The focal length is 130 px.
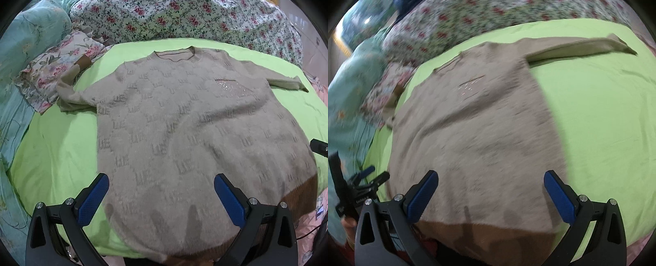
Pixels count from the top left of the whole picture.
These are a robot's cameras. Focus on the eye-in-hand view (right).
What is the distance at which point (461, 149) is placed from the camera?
0.216 metres

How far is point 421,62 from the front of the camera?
1.888 ft

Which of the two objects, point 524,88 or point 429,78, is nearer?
point 524,88

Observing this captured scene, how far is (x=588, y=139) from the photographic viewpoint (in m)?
0.137

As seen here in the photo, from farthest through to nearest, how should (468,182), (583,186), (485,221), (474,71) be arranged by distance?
(474,71)
(468,182)
(485,221)
(583,186)

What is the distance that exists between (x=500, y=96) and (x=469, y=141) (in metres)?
0.102

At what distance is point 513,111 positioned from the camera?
0.665 ft

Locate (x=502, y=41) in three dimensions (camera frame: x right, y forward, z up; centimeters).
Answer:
(3.9, 35.2, 32.9)

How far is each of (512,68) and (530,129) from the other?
14.8 centimetres

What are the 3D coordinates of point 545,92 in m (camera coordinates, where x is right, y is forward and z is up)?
(0.097, 0.203, 0.076)

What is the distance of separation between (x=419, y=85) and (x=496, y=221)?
53.4cm

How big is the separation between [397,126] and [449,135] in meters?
0.278

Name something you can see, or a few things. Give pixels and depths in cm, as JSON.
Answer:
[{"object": "long sleeve", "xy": [580, 46], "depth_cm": 17.4}]

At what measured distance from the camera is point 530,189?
0.143m

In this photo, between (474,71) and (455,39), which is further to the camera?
(455,39)

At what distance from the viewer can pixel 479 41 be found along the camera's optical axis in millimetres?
402

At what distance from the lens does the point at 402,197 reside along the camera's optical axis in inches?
2.44

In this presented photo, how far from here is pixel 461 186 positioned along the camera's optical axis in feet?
0.612
